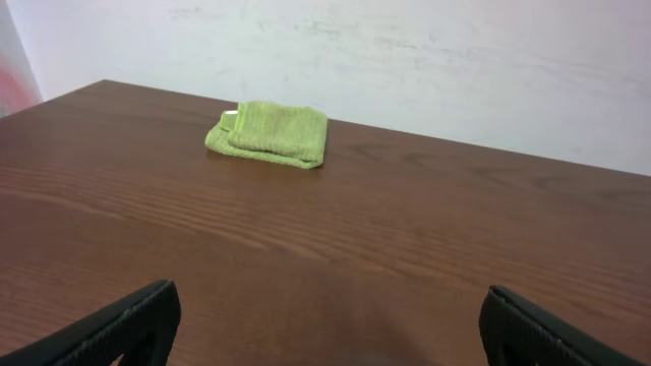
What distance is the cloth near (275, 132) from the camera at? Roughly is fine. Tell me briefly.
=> Somewhere near 482 millimeters.
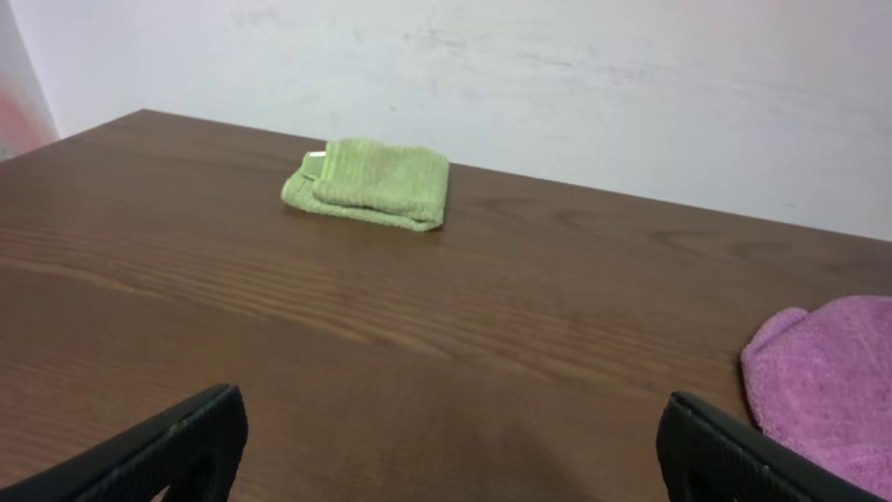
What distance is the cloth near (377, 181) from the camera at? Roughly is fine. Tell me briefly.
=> Somewhere near 482 millimeters.
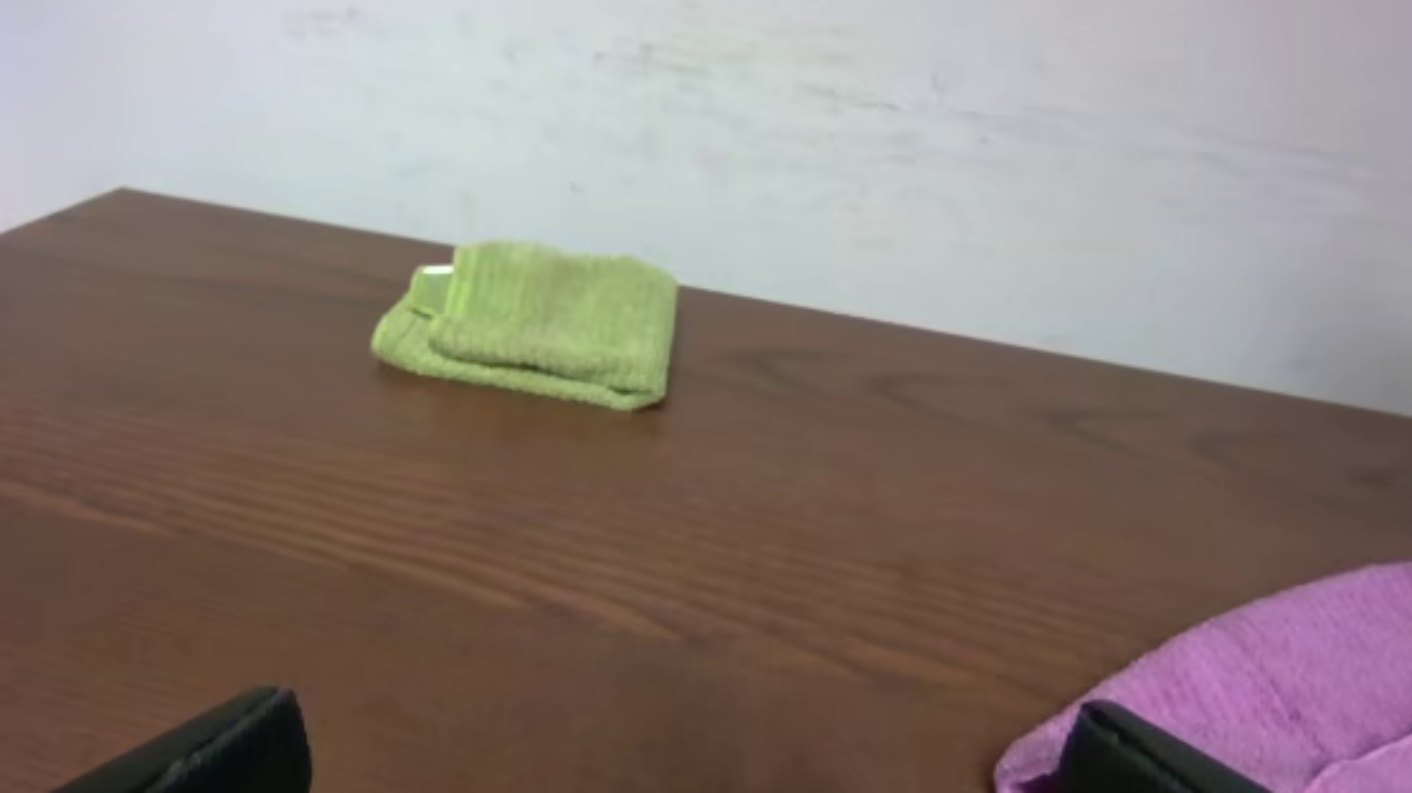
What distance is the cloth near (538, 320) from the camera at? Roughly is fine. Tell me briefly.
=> Somewhere near 481 millimeters.
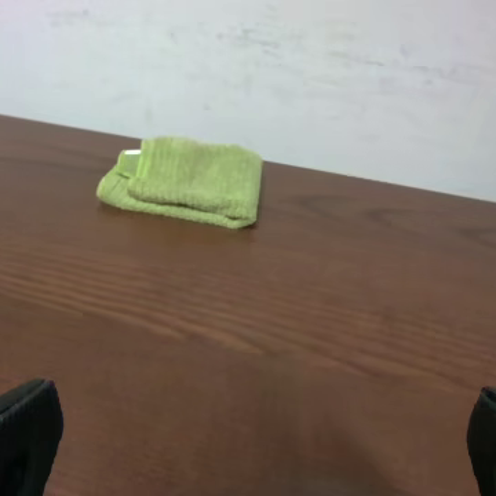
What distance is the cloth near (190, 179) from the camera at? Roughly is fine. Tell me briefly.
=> Somewhere near 482 millimeters.
